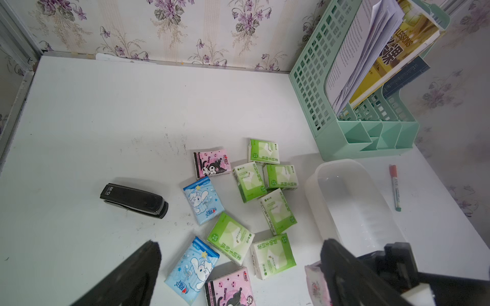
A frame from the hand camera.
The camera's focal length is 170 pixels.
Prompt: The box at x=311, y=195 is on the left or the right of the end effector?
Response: Right

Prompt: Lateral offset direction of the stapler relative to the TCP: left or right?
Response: Left

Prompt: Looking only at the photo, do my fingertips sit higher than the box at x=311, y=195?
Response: No

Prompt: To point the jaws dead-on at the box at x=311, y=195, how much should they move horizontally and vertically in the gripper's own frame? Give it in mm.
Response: Right 156 mm, then down 171 mm

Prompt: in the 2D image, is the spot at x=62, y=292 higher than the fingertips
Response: No

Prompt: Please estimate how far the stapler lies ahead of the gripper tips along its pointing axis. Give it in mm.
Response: Approximately 158 mm

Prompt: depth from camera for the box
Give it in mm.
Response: Approximately 387 mm

